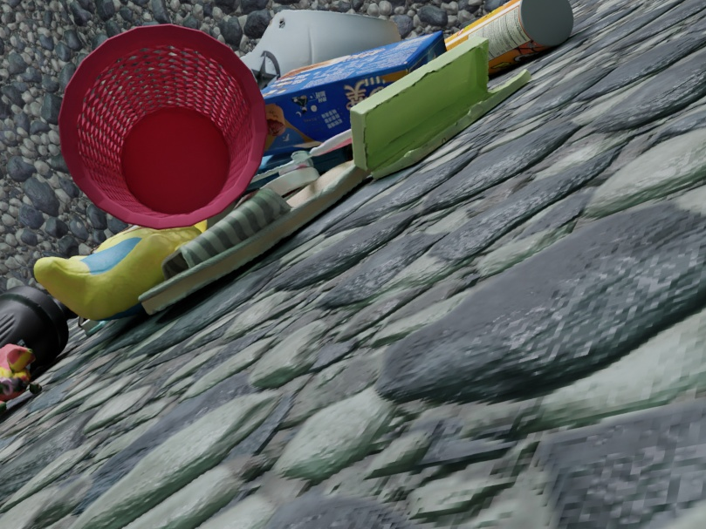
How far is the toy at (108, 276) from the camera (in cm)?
85.6
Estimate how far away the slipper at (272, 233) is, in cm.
75.7
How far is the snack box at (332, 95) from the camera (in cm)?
92.1
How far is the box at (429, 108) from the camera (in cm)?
77.7
